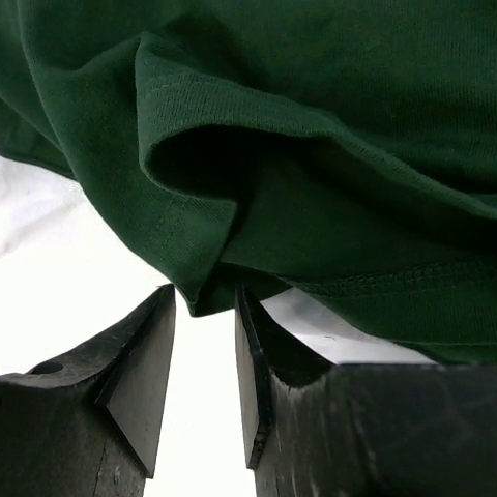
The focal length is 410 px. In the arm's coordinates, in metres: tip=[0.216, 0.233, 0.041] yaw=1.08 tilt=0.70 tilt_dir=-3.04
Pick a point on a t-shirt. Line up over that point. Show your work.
T-shirt: pixel (366, 175)
Going straight down, the gripper lands at: (215, 288)
Error right in the picture ≈ 0.051 m
Error up in the picture ≈ 0.045 m
Picture right, in the arm's axes = (cos(yaw), sin(yaw)) = (cos(1.08), sin(1.08)) = (0.471, 0.882)
Picture up, in the arm's axes = (-sin(yaw), cos(yaw)) = (-0.882, 0.471)
Move = error right × picture right + error up × picture up = 0.051 × (0.471, 0.882) + 0.045 × (-0.882, 0.471) = (-0.016, 0.066) m
Target = tip + move = (0.216, 0.233) + (-0.016, 0.066) = (0.200, 0.299) m
Length of the move = √((-0.016)² + 0.066²) = 0.068 m
Lined up to begin with (within 0.02 m)? 0.068 ≥ 0.02, so no
